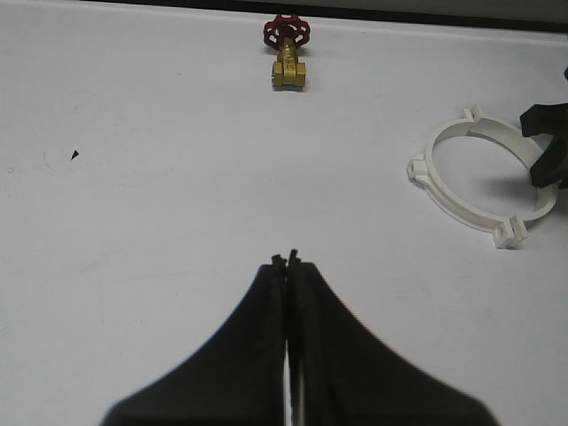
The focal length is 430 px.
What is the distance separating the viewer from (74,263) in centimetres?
33.6

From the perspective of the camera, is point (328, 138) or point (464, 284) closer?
point (464, 284)

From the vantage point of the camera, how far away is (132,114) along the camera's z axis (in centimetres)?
42.6

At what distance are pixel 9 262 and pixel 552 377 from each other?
41.5 centimetres

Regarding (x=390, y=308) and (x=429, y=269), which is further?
(x=429, y=269)

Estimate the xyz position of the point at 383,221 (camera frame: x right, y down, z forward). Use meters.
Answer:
(0.088, 0.025, 0.387)

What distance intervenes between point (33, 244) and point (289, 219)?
20.4cm

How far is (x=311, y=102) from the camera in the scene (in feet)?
1.515

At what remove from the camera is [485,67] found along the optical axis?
52.5cm

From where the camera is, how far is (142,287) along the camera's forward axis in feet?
1.087

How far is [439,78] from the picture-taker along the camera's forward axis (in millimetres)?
505

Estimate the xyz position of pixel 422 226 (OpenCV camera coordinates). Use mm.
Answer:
(123, 30, 388)

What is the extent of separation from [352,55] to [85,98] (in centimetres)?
29.5

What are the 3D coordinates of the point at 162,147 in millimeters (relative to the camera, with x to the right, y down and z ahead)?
(-114, -42, 407)

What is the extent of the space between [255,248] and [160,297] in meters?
0.082

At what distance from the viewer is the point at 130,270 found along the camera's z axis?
0.337 metres

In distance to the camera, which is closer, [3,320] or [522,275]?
[3,320]

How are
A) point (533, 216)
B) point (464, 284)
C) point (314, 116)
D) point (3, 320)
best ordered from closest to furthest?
point (3, 320) → point (464, 284) → point (533, 216) → point (314, 116)

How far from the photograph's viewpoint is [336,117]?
45.3 centimetres

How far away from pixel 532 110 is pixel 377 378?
353mm

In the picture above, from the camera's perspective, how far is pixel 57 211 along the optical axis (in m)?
0.358

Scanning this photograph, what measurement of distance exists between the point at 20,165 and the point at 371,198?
1.015ft

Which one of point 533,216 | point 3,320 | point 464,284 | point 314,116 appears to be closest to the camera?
point 3,320
